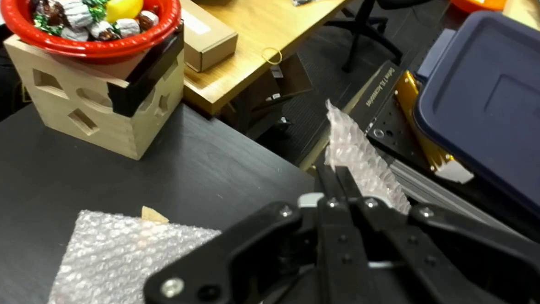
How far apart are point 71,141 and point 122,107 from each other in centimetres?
13.4

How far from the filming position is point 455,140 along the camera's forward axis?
16.07 inches

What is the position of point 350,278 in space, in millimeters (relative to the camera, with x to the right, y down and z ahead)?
(19, 30, 81)

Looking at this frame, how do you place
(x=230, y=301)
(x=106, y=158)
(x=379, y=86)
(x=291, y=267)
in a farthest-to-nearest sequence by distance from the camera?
1. (x=379, y=86)
2. (x=106, y=158)
3. (x=291, y=267)
4. (x=230, y=301)

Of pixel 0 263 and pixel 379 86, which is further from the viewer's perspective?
pixel 379 86

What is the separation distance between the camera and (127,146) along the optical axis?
0.447 m

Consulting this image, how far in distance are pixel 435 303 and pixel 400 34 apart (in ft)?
7.533

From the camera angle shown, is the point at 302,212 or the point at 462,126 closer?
the point at 302,212

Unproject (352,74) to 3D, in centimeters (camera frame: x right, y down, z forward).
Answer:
(45.2, -42.3, 184.3)

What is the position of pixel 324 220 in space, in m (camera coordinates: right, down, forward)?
(0.018, 0.023, 0.113)

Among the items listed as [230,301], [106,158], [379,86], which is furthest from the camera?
[379,86]

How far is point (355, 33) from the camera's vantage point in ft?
5.918

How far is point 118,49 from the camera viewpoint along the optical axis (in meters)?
0.336

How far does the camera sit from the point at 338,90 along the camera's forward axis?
174.8cm

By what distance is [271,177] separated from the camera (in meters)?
0.491

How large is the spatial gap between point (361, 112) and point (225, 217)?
1.344 feet

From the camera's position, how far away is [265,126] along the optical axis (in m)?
1.364

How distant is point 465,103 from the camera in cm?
44.3

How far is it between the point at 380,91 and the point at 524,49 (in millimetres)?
301

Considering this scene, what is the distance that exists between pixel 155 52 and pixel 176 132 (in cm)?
13.4

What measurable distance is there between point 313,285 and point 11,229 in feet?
1.404

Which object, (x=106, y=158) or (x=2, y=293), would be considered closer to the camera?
(x=2, y=293)

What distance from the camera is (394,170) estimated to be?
0.480m
